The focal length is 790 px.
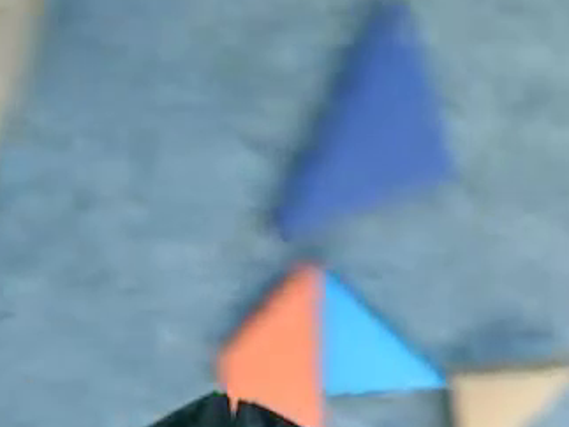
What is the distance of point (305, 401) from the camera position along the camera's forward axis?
0.213m

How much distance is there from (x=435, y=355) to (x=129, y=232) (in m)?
0.091

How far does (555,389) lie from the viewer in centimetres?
20.7

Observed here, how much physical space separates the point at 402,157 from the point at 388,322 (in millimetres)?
47

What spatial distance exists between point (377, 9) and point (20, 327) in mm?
125

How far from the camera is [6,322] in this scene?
0.213m

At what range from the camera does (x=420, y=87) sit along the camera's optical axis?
0.197m

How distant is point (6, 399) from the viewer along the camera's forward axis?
0.217 metres

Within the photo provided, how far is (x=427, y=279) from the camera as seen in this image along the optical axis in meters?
0.215

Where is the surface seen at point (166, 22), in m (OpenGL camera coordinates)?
(-0.029, 0.047, -0.202)

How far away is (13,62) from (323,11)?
77 mm

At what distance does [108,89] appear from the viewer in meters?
0.204

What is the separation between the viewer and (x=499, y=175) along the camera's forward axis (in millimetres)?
211

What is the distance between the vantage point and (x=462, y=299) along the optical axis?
217mm

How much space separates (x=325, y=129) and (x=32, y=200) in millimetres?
78

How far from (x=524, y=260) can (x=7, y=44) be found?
0.143 meters

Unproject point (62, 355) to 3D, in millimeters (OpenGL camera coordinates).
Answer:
(-61, -39, -215)

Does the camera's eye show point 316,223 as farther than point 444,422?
No

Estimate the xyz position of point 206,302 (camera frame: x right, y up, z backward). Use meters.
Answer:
(-0.021, -0.024, -0.214)
